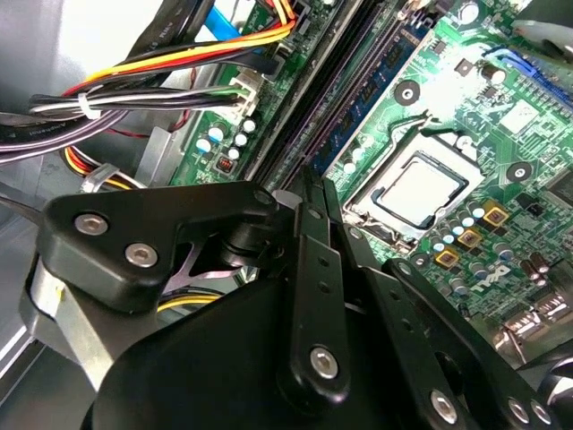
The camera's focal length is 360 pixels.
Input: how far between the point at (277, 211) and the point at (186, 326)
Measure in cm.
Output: Looks like 6.2 centimeters.
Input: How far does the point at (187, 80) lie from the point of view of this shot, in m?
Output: Close to 0.183 meters.
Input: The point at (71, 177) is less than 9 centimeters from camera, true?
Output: no
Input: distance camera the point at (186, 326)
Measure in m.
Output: It's about 0.068 meters away.
